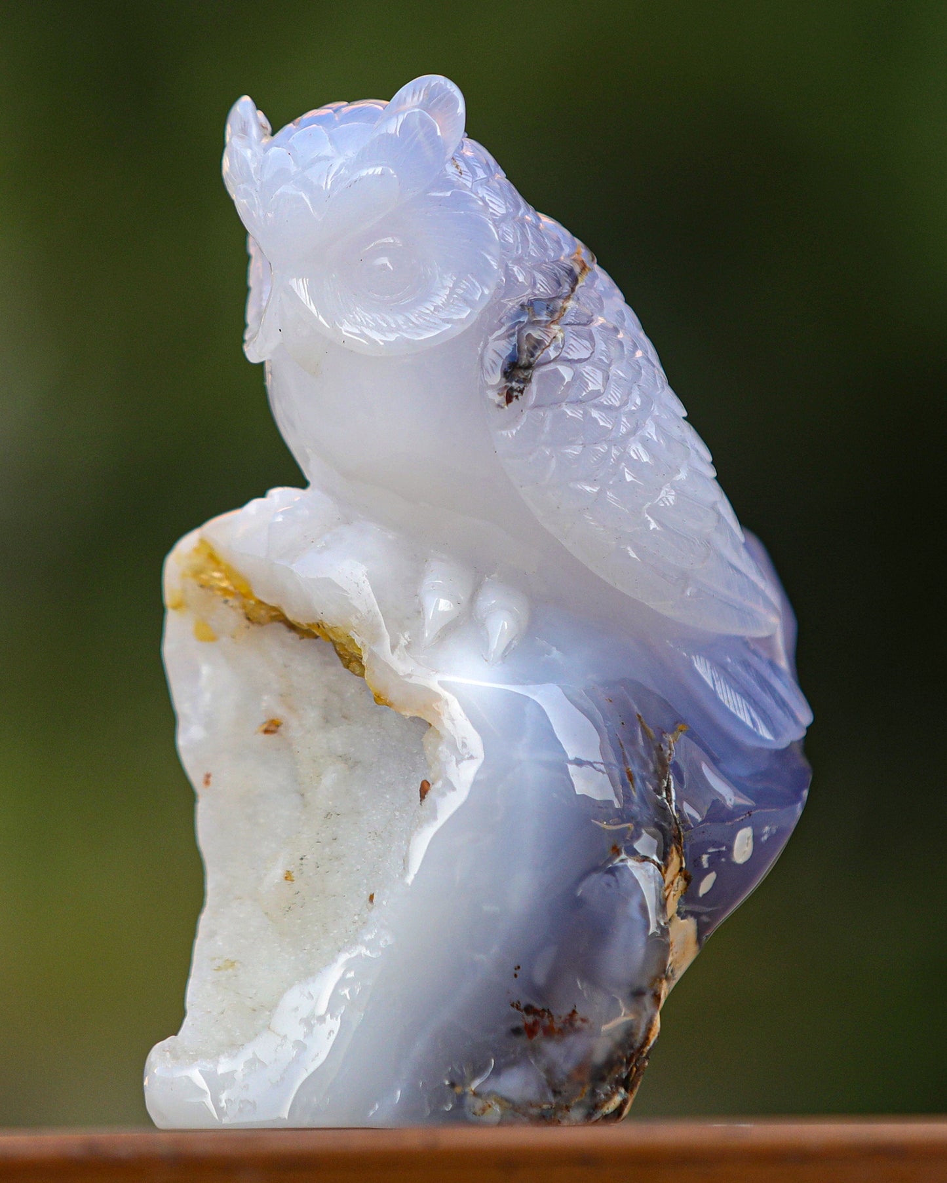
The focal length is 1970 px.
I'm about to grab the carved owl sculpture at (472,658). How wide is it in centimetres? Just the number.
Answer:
5.8
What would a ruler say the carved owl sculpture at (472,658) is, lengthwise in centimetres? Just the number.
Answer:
9.7
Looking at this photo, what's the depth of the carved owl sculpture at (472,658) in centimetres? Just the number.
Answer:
18.3
